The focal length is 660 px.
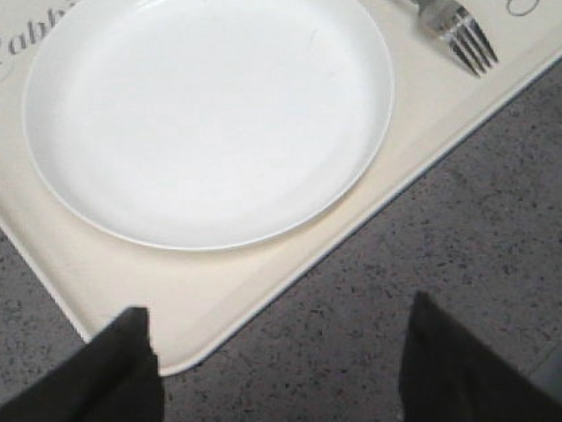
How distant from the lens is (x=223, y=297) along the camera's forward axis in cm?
29.6

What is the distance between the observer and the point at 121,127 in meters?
0.341

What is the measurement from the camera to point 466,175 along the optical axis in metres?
0.320

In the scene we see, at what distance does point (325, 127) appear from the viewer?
1.093 feet

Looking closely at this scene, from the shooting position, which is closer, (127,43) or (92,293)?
(92,293)

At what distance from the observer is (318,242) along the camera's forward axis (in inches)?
12.01

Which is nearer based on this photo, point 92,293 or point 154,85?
point 92,293

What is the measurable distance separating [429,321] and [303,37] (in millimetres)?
278

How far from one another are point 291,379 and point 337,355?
2.2 centimetres

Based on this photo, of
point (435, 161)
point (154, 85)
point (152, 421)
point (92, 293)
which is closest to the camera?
point (152, 421)

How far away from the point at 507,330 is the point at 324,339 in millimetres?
78

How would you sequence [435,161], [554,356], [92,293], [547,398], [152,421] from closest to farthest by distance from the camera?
[547,398] < [152,421] < [554,356] < [92,293] < [435,161]

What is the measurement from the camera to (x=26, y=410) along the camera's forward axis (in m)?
0.080

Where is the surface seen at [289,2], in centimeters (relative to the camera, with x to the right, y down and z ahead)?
(0.5, -11.7, 36.9)

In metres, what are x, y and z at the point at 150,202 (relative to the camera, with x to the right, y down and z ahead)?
(-0.063, -0.004, 0.319)

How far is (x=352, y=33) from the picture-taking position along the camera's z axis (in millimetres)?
349

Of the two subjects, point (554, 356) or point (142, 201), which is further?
point (142, 201)

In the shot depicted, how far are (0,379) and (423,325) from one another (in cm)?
23.5

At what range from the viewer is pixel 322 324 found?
0.950ft

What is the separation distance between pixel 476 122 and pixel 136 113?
17.3 centimetres

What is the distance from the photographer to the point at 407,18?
0.366m

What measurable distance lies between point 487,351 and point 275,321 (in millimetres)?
199

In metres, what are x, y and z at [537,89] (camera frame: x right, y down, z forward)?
(0.132, -0.063, 0.341)
